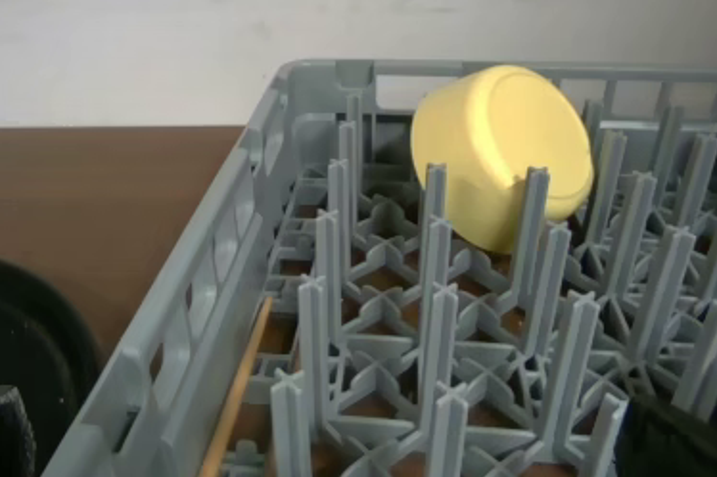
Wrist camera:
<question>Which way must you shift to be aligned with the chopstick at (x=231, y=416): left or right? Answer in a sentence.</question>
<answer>The chopstick at (x=231, y=416) lies to the gripper's left.</answer>
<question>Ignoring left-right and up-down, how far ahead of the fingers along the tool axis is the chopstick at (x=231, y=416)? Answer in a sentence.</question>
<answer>Ignoring sideways offset, the chopstick at (x=231, y=416) is ahead of the fingertips along the approach axis by 14.8 cm.</answer>
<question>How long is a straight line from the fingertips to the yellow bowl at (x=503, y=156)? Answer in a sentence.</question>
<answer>The yellow bowl at (x=503, y=156) is located 28.1 cm from the end effector's fingertips.</answer>
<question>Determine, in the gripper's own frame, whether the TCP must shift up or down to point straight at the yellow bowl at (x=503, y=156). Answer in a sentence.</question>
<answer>In the gripper frame, pointing straight at the yellow bowl at (x=503, y=156) requires the gripper to move down.</answer>
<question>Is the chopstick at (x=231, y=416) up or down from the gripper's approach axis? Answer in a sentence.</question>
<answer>In the gripper's frame, the vertical direction toward the chopstick at (x=231, y=416) is down.</answer>
